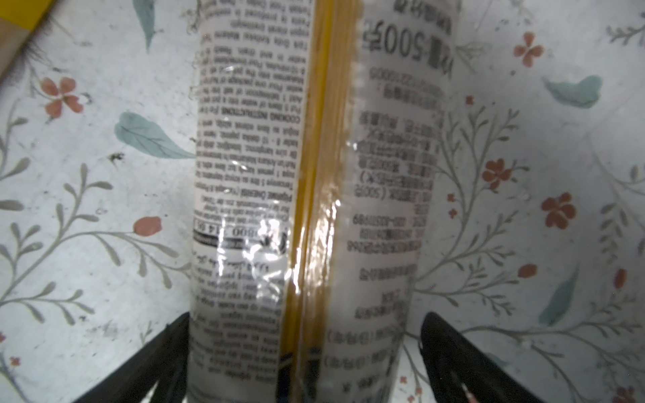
How far from the camera would you say the spot at pixel (44, 172) is?
8.7 centimeters

Tell me the distance from the camera to the spot at pixel (496, 247).
10.3 centimeters

How far off is the spot at pixel (475, 247) from whoever took this picture?
10.2 centimeters

Let me know the depth of the spot at pixel (79, 208).
8.9 centimeters

